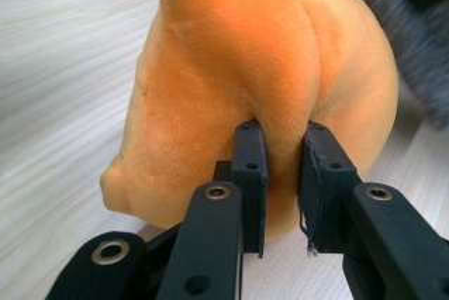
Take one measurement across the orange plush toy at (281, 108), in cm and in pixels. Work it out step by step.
Real size ≈ 10.7 cm
Opposite edges: (137, 67), (385, 138)
Apparent size = sqrt((385 - 137)^2 + (138 - 67)^2) = 258 px
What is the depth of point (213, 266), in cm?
5.1
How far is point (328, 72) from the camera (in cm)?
10.5
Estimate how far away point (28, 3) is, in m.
0.26
